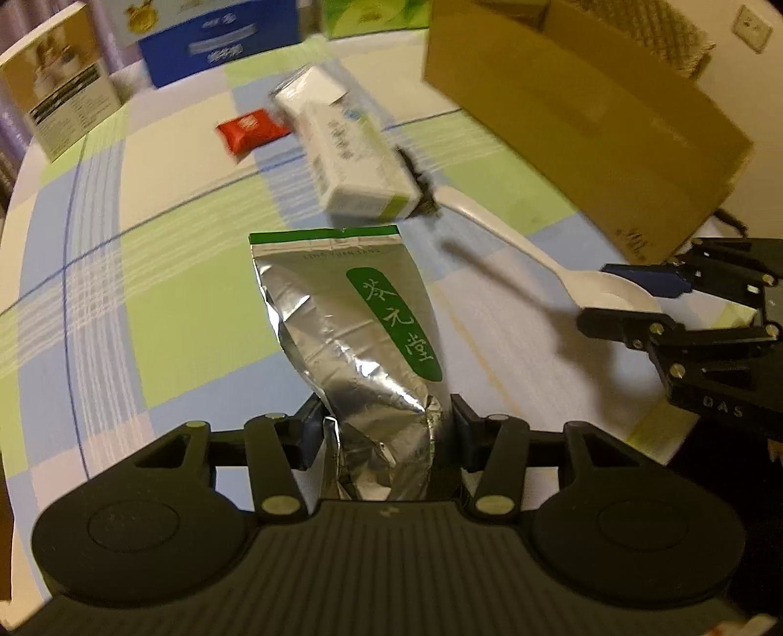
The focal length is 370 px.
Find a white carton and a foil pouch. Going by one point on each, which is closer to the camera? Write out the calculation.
White carton: at (362, 179), depth ≈ 24.1 cm
Foil pouch: at (349, 307), depth ≈ 13.7 cm
Comparison: 13.7 < 24.1
Closer: foil pouch
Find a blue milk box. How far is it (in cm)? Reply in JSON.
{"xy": [183, 38], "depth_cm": 32.0}
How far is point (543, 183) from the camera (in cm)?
31.1
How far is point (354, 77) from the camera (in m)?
0.37
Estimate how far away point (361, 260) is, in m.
0.15
